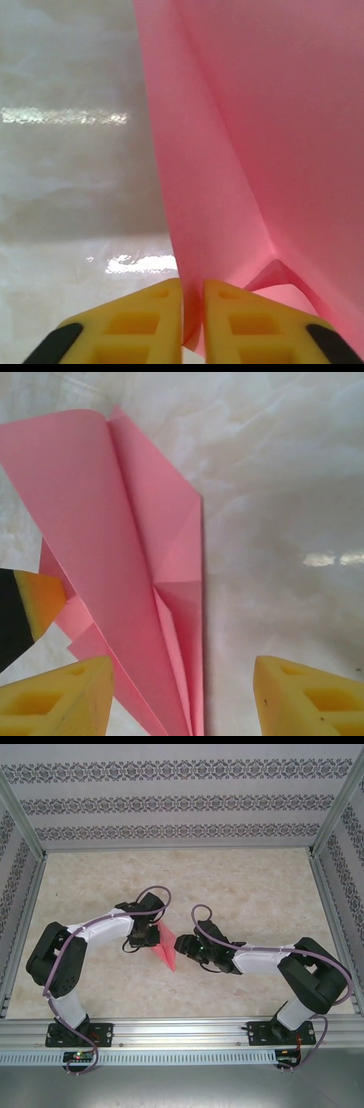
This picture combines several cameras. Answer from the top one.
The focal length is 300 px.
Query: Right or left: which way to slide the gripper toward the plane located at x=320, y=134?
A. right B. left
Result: A
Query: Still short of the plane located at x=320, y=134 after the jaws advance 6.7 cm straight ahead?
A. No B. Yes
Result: A
